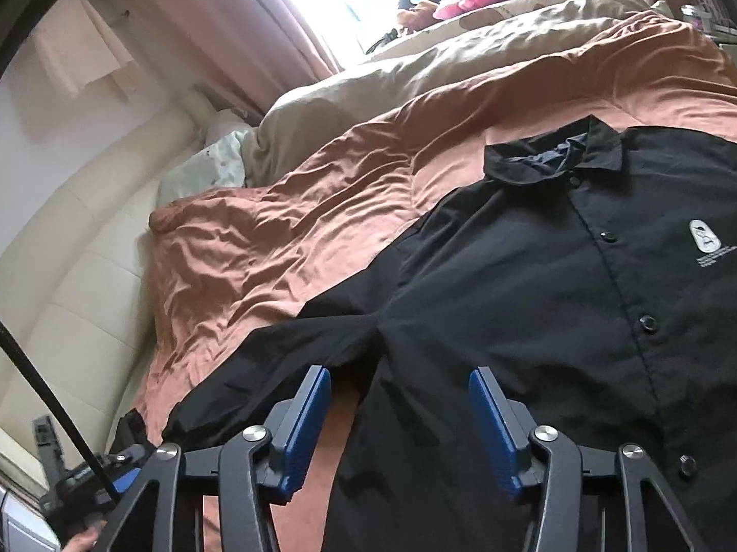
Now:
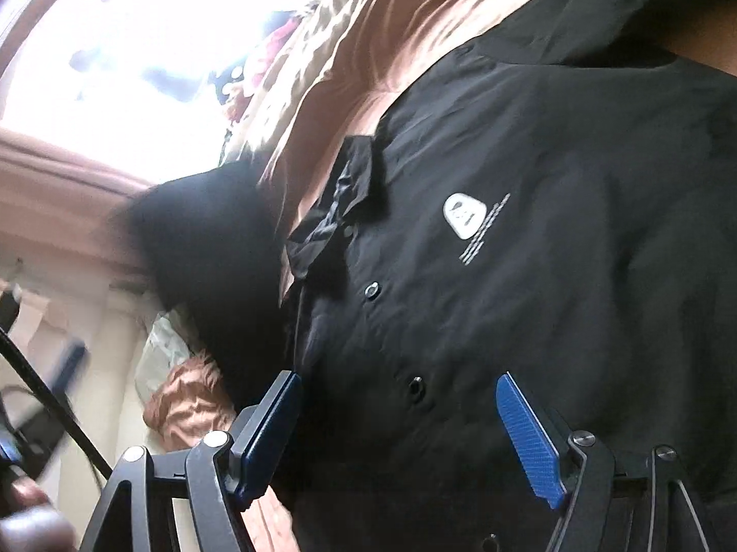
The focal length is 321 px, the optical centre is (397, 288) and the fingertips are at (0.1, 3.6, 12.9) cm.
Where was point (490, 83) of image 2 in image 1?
[732, 177]
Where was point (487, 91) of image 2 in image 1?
[727, 179]
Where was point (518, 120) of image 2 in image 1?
out of view
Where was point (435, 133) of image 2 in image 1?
[682, 173]
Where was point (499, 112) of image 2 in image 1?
[734, 198]
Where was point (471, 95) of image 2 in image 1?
[716, 173]
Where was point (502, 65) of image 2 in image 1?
out of view
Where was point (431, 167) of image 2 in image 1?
[674, 190]
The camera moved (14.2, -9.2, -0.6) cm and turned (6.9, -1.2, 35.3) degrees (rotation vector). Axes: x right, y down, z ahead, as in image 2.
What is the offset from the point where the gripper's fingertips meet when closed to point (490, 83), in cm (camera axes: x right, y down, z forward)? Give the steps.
In image 1: (732, 177)
Lens distortion: too large to triangulate
Depth by eye ~ 20.0 cm
Right of the camera ~ 7.1 cm
Down from the camera ~ -15.6 cm
Offset = (right, down, depth) - fingertips = (7.1, -15.6, 20.0) - (0.1, 3.6, 12.9) = (7.0, -19.2, 7.1) cm
Between the fingers? no
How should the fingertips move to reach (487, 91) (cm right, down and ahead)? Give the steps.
In image 1: (727, 179)
Lens distortion: too large to triangulate
Depth by eye ~ 20.1 cm
Right of the camera ~ 6.7 cm
Down from the camera ~ -14.8 cm
Offset = (right, down, depth) - fingertips = (6.7, -14.8, 20.1) - (0.1, 3.6, 12.9) = (6.6, -18.4, 7.2) cm
Between the fingers? no
